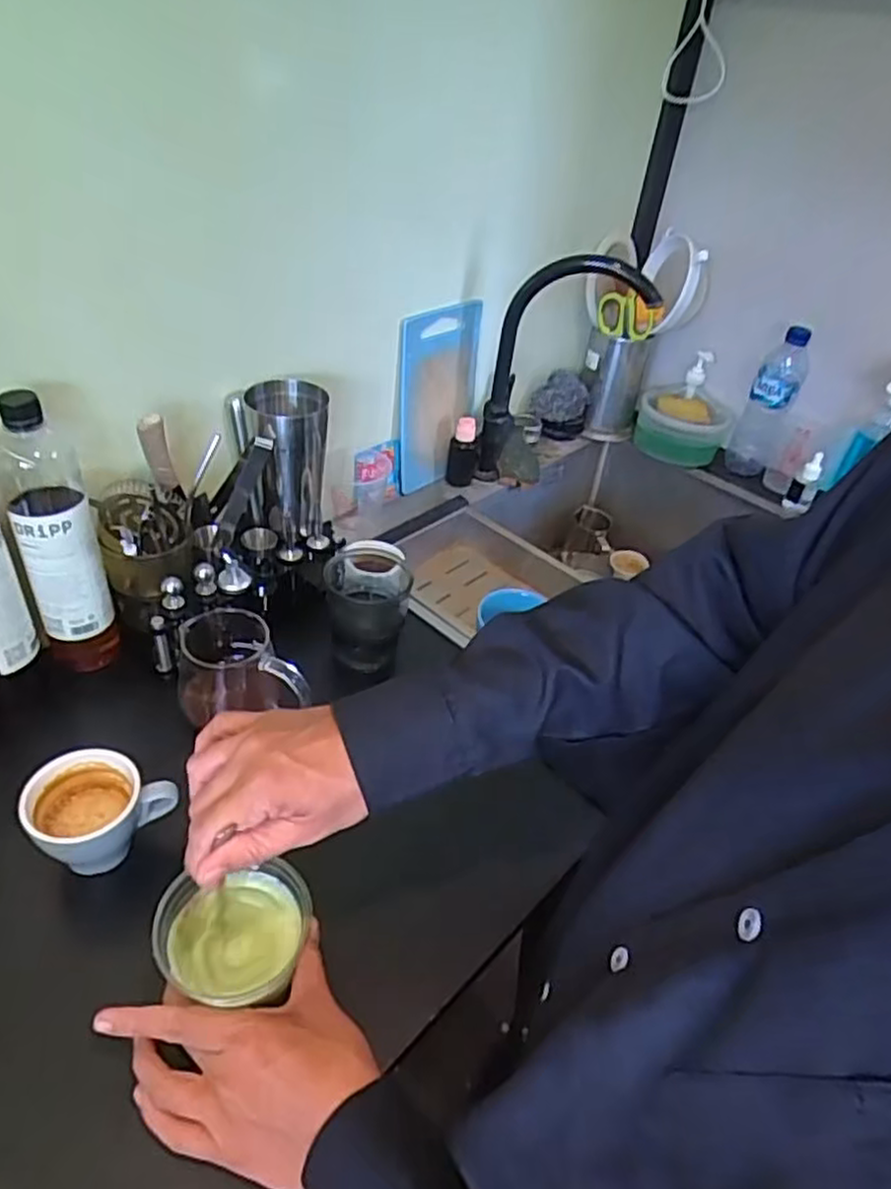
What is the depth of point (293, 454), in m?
0.748
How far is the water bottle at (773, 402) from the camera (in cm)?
113.0
